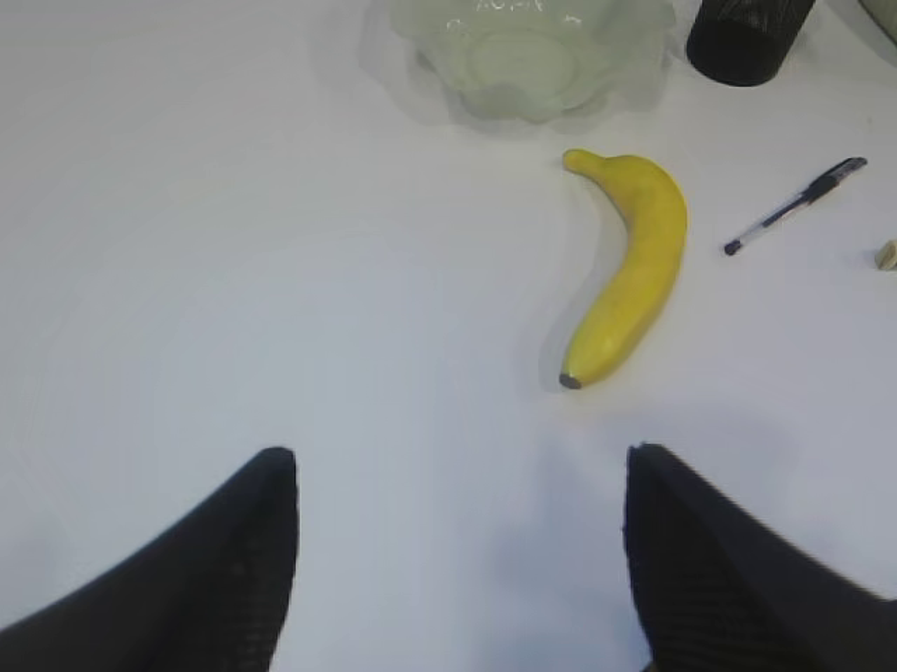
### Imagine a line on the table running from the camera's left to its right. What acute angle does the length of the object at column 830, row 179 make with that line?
37°

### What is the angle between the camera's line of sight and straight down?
30°

